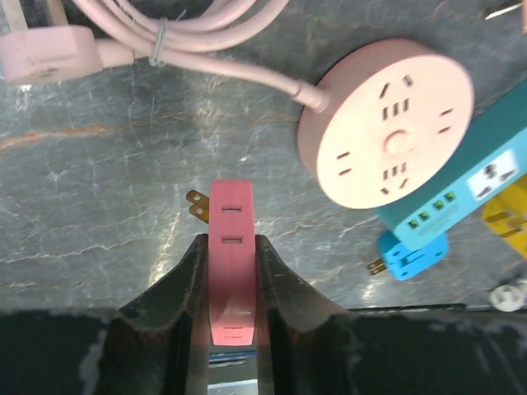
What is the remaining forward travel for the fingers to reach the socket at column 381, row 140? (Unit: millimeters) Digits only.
74
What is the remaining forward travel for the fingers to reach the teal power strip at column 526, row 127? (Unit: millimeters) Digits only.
100
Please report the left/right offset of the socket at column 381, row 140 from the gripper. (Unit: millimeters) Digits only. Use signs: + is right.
85
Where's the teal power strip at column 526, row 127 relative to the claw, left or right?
right
